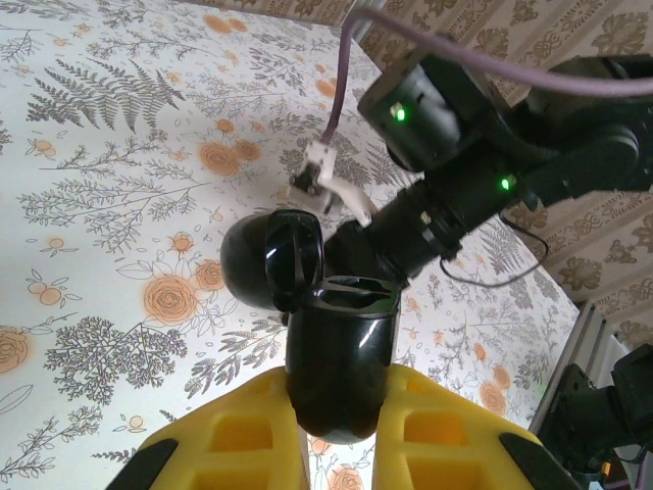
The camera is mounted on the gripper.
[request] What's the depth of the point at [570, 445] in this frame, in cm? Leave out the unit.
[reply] 45.7
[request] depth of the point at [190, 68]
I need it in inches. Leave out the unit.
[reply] 18.8
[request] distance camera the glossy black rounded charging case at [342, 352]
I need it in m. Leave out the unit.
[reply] 0.069
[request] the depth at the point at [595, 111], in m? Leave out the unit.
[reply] 0.213
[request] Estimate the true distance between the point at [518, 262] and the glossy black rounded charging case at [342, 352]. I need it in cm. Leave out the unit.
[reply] 66.7
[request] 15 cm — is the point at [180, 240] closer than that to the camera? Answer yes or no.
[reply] no
